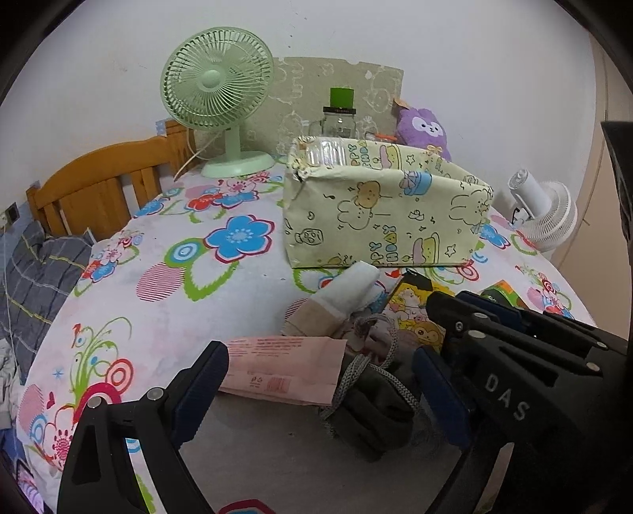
- Where along the depth axis is the dark grey drawstring pouch at (367, 415), counting from the camera? [cm]
= 10
- the depth at pixel (239, 454)? [cm]
= 10
- what's the real distance pixel (255, 120) to the rolled white-and-beige sock at (336, 305)
[cm]
= 58
- Estimate the distance that separates the pink packet at (285, 368) and pixel (239, 454). [cm]
= 6
- How much distance separates the camera from the rolled white-and-beige sock at (336, 305)? [cm]
= 18
- Find the depth of the pink packet at (285, 368). [cm]
= 12
- what depth is pixel (325, 116) at
[cm]
= 43
